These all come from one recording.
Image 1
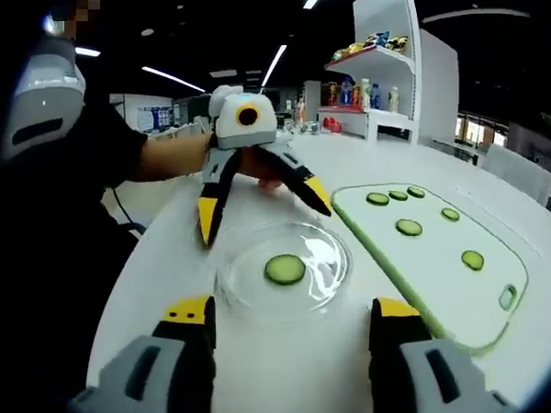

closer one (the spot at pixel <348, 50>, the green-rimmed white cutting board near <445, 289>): green-rimmed white cutting board near <445, 289>
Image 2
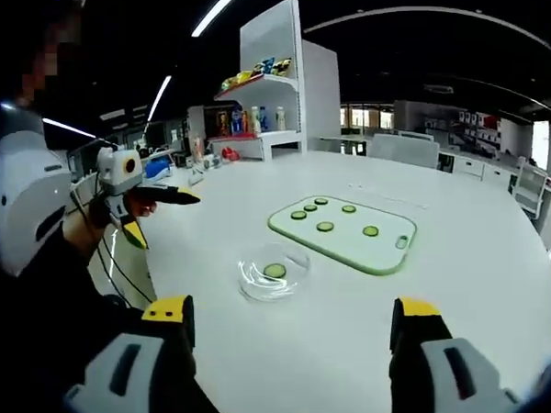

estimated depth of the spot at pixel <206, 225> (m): 0.442
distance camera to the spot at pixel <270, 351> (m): 0.162
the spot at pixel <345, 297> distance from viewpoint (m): 0.218
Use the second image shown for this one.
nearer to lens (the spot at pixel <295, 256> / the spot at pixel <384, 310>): spot at pixel <384, 310>
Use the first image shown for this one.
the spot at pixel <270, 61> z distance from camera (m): 4.551
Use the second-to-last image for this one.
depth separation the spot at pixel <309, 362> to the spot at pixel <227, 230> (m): 0.132
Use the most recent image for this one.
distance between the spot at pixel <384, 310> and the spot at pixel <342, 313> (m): 0.053
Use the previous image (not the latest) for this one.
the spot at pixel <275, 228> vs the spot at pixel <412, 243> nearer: spot at pixel <412, 243>
